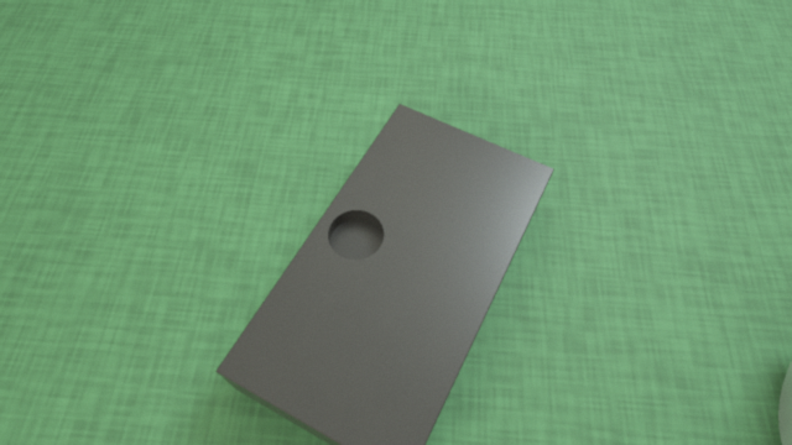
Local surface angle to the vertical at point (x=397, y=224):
90°
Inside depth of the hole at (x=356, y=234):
0.9 cm
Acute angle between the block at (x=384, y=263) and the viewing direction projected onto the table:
25°
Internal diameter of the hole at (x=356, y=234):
2.5 cm
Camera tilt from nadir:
29°
